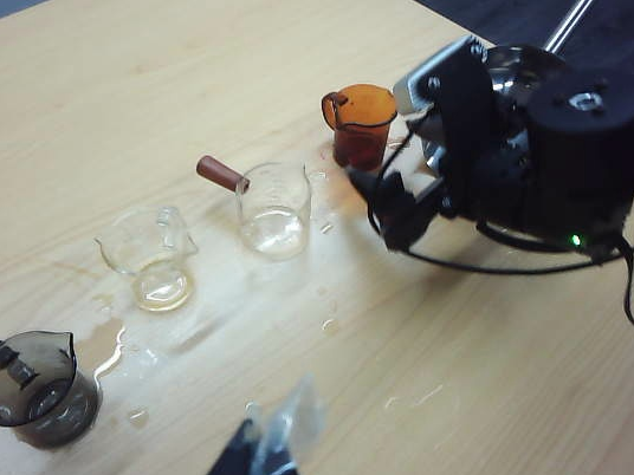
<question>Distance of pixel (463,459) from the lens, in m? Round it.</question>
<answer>0.36</answer>
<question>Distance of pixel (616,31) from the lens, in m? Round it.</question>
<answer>1.95</answer>
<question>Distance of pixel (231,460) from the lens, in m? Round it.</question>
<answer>0.09</answer>
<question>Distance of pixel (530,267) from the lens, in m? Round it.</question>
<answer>0.45</answer>
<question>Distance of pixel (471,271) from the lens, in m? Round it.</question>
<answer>0.45</answer>
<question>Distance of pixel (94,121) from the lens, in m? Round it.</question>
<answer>0.54</answer>
